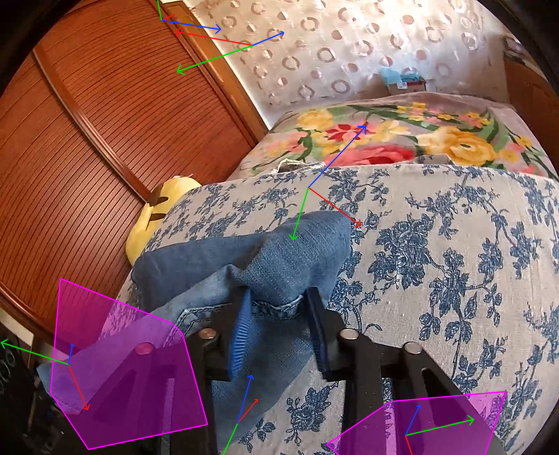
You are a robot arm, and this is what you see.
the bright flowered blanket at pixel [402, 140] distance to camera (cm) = 64.2
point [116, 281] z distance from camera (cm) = 66.7
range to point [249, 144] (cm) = 118.0
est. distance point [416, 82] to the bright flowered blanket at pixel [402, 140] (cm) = 92.3
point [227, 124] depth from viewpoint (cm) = 102.5
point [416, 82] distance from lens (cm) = 97.2
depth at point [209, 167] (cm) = 97.0
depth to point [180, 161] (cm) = 83.5
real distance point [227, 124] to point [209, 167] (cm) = 28.8
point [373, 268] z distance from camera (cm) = 17.2
